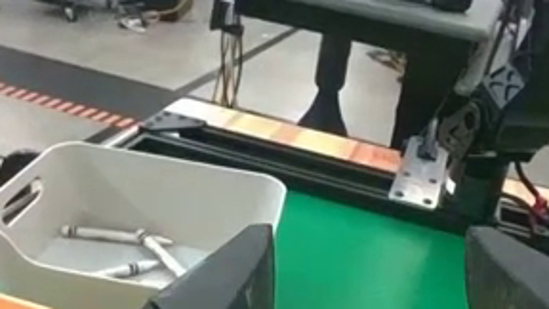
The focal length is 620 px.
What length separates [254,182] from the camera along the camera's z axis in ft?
1.674

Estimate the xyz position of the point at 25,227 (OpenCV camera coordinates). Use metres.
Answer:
(-0.188, 0.056, 0.482)

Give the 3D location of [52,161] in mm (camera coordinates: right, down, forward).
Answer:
(-177, 5, 507)

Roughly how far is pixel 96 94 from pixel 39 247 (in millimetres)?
2677

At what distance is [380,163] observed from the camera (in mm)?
735

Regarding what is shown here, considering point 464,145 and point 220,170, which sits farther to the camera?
point 464,145

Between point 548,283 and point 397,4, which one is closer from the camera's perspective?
point 548,283

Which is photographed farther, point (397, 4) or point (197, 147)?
point (397, 4)

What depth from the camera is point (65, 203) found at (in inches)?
20.79

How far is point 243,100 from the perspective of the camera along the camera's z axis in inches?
126.67

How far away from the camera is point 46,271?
40.8 cm

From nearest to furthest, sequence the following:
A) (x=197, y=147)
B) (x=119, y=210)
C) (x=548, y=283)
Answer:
(x=548, y=283)
(x=119, y=210)
(x=197, y=147)

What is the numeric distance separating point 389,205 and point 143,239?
0.836 feet

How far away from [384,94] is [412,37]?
2615 mm

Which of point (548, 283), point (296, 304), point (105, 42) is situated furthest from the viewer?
point (105, 42)

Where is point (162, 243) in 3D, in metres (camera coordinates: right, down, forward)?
(-0.094, 0.076, 0.537)

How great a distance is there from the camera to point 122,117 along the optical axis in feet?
9.431

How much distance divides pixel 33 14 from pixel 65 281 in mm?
4124

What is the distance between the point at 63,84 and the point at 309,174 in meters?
2.708

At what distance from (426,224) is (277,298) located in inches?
8.27

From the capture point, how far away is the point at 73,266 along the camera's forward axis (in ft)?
1.642

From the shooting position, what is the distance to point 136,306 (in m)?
0.412

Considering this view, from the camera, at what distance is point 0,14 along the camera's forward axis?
404.4cm
